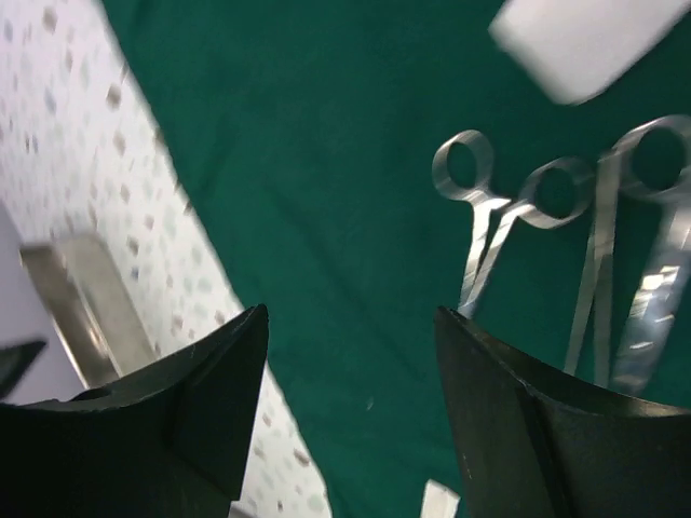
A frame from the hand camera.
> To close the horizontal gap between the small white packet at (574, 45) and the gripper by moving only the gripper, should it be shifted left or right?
right
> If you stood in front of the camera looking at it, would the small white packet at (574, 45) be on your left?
yes
